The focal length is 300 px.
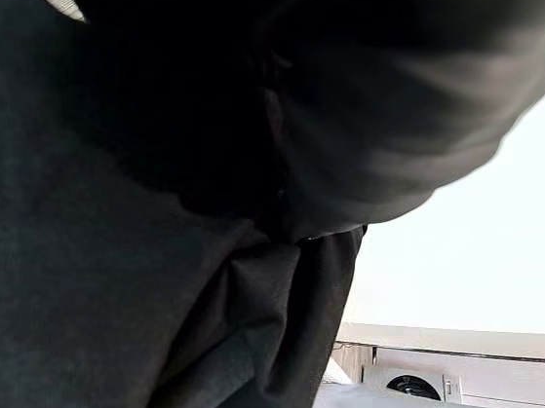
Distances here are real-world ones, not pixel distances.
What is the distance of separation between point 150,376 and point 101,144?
62 millimetres

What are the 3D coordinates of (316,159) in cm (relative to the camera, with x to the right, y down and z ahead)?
(1.0, -1.1, 7.3)

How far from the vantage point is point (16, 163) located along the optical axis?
75 millimetres

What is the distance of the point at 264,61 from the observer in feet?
0.248

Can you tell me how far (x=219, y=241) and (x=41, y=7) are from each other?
0.071 meters

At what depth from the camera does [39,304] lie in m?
0.066

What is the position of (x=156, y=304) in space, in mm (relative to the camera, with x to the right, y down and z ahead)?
(-28, 24, 71)

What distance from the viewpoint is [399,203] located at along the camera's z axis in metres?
0.076

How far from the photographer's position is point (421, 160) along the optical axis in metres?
0.066

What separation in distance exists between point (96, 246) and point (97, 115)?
0.037m

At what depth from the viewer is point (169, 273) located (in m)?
0.076

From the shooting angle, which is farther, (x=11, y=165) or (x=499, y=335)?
(x=499, y=335)

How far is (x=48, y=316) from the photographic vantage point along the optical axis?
0.064 meters

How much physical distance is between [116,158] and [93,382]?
56 mm

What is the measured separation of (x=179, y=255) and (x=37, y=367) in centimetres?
3.6

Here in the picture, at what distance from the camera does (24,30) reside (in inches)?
2.98

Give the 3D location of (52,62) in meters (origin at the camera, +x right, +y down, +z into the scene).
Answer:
(-0.056, -0.036, 0.080)

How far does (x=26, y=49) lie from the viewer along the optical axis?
7.7 cm

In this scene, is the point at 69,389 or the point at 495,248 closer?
the point at 69,389

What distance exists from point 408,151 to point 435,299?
44.3 centimetres
